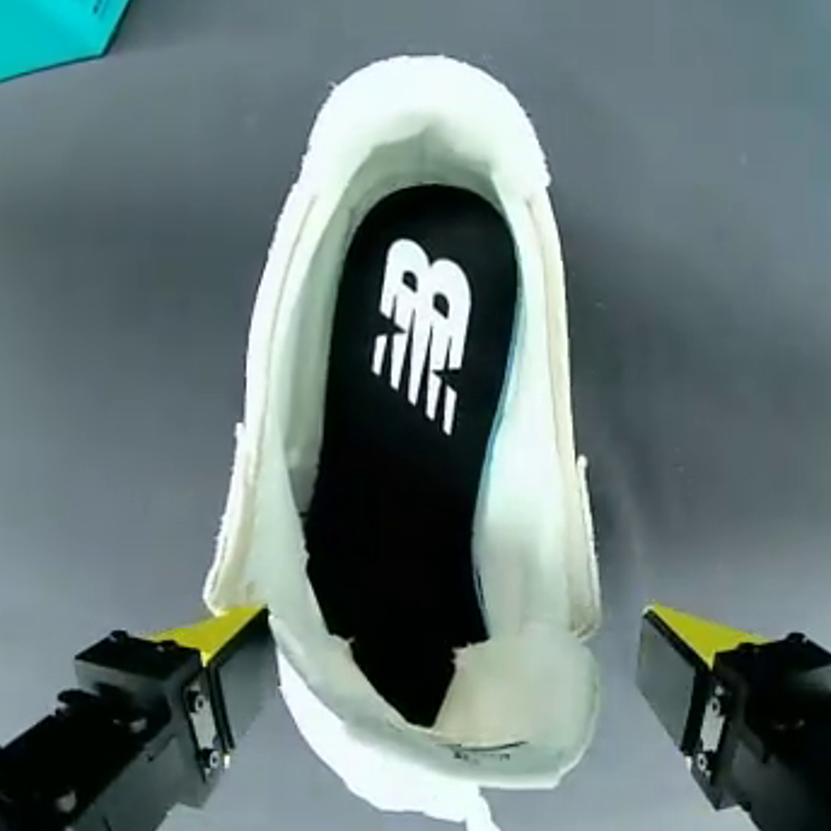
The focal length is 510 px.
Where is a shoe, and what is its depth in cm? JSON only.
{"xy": [409, 535], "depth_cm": 16.9}
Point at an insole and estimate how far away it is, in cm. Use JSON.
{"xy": [431, 271], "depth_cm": 15.1}
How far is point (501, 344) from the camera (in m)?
0.155
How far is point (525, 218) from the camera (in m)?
0.109
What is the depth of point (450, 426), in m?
0.163
